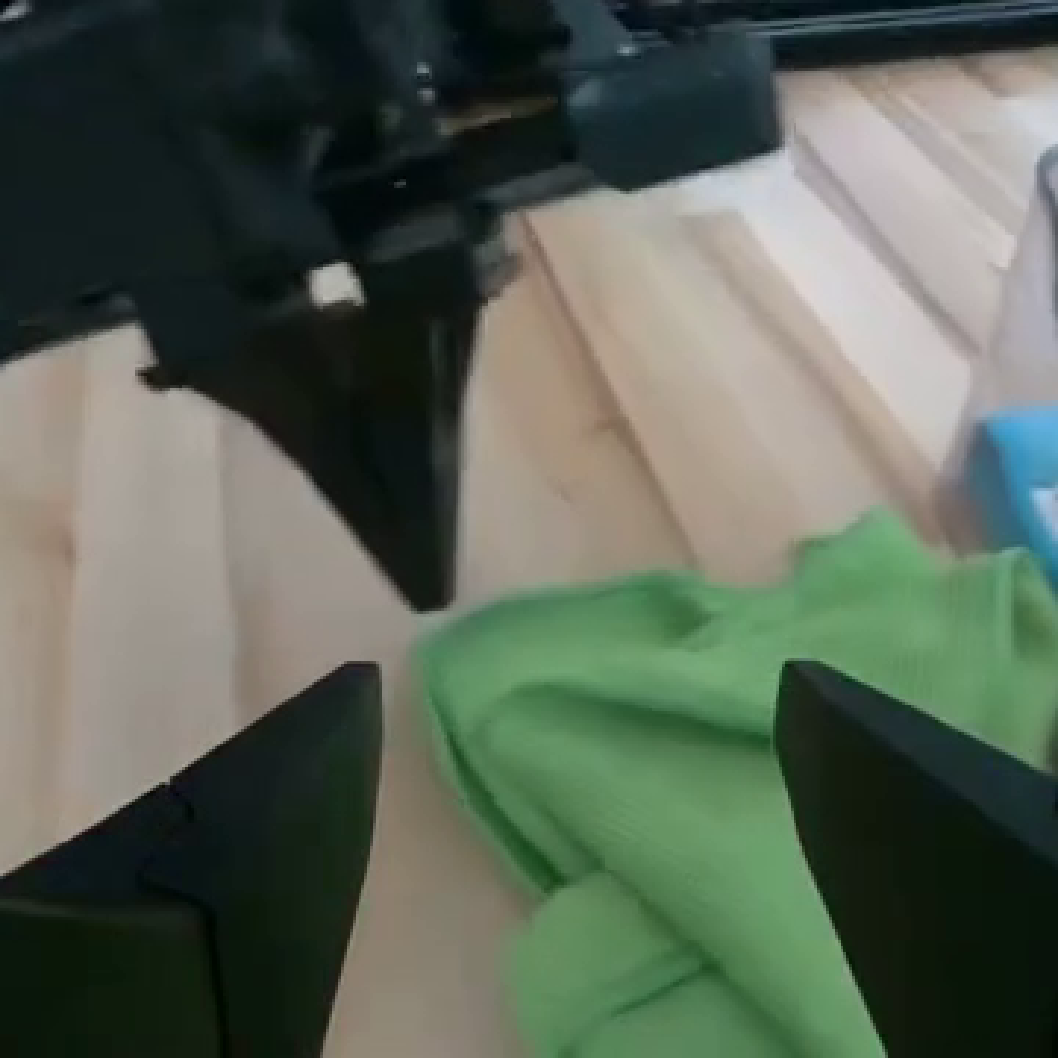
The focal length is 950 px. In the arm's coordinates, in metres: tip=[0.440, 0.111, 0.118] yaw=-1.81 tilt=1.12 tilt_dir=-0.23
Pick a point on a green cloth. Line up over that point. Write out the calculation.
Green cloth: at (601, 686)
Where the gripper would land: (568, 1005)
Error right in the picture: about 0.010 m
Error up in the picture: about 0.068 m
Picture right, in the arm's axes = (cos(yaw), sin(yaw)) = (cos(-1.81), sin(-1.81)) = (-0.237, -0.972)
Picture up, in the arm's axes = (-sin(yaw), cos(yaw)) = (0.972, -0.237)
Move = error right * picture right + error up * picture up = 0.010 * (-0.237, -0.972) + 0.068 * (0.972, -0.237) = (0.064, -0.026) m
New position = tip + move = (0.440, 0.111) + (0.064, -0.026) = (0.504, 0.085) m
Distance to move = sqrt(0.064^2 + (-0.026)^2) = 0.069 m
Lined up before moving (within 0.02 m)? 0.069 >= 0.02, so no
